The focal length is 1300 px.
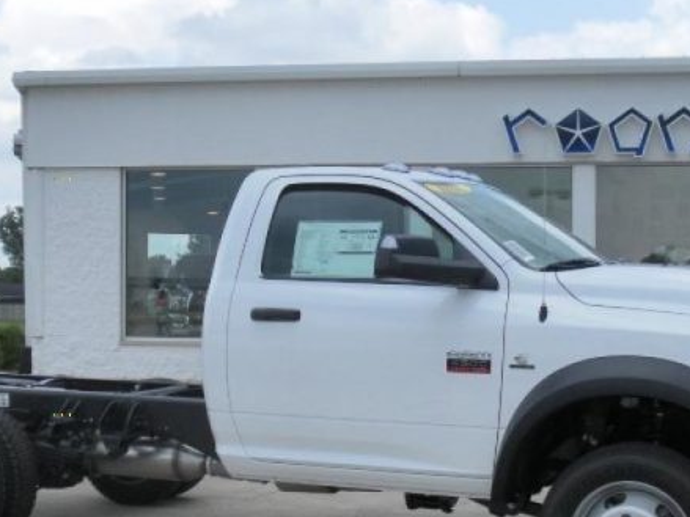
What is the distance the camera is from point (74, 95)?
19.1m

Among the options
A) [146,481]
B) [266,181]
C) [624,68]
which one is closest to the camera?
[266,181]

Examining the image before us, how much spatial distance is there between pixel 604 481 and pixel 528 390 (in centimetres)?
55

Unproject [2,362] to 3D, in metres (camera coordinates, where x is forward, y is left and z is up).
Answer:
(20.87, 5.50, -1.67)

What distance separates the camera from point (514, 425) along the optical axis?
19.9 ft

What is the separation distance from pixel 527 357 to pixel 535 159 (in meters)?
12.1

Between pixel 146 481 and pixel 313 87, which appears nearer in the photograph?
pixel 146 481

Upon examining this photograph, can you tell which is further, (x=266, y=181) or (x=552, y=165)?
(x=552, y=165)

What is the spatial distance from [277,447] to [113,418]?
1.43 m

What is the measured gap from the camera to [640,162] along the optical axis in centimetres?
1774

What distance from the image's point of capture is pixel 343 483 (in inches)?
259

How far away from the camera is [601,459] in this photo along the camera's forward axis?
5959mm

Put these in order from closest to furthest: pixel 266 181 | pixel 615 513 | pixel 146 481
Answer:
pixel 615 513 < pixel 266 181 < pixel 146 481

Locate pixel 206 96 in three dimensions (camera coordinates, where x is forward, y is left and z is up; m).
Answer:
(18.77, 1.98, 2.31)

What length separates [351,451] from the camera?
21.4 ft

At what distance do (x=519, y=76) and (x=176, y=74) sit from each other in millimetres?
4810

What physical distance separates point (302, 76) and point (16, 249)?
212 ft

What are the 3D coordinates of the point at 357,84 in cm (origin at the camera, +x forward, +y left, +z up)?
(1835, -18, 244)

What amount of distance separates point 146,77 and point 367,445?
13034 mm

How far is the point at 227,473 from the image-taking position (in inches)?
276

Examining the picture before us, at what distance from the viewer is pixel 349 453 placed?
21.4ft

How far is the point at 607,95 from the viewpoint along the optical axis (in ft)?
57.9

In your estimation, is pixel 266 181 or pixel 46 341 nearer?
pixel 266 181
